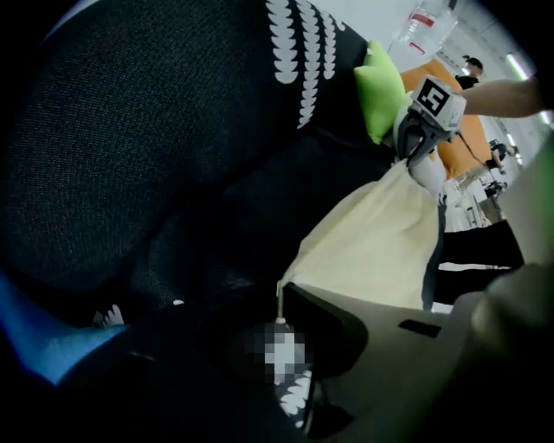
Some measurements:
Q: What's the distance to point x=233, y=150 from the camera position?
A: Estimated at 17.1 centimeters.
Q: Quick check: how far is point x=164, y=238 from point x=265, y=120?
A: Around 22.4 centimeters.
Q: Which one is closer up, point x=311, y=141 or point x=164, y=238?
A: Going with point x=164, y=238.
Q: I want to know how far point x=283, y=151 is from the camera.
A: About 22.7 centimeters.
